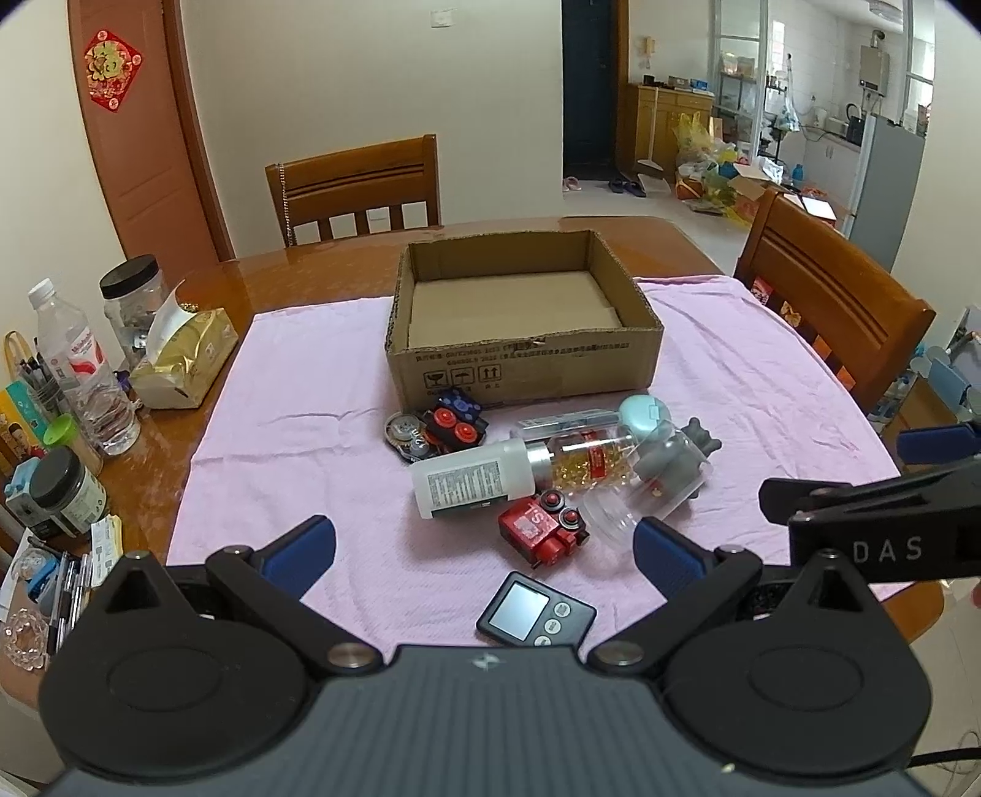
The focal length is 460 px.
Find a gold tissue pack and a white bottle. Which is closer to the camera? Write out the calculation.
Gold tissue pack: pixel (184, 362), depth ≈ 43.8 cm
White bottle: pixel (469, 482), depth ≈ 30.8 cm
Depths: 30.8 < 43.8
Answer: white bottle
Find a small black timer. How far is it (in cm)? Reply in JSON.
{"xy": [536, 618], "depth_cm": 28.0}
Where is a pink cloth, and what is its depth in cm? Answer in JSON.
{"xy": [295, 393], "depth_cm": 46.3}
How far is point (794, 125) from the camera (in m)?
2.92
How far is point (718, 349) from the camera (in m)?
0.48
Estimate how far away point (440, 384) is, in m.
0.41
